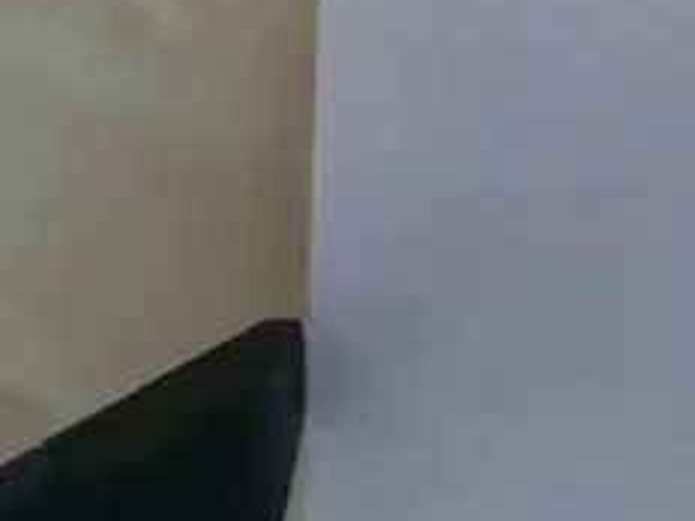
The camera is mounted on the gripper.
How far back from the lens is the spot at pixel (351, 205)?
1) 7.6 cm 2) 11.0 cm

2)

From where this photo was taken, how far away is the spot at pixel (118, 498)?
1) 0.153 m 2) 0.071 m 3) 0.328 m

2)

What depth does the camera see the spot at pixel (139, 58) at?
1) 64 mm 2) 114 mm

2)

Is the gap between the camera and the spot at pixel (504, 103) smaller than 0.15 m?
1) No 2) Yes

2)

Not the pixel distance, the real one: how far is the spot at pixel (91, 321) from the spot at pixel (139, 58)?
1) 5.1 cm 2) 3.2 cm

2)

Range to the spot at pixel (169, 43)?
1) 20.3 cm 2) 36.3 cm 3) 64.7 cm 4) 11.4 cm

4)

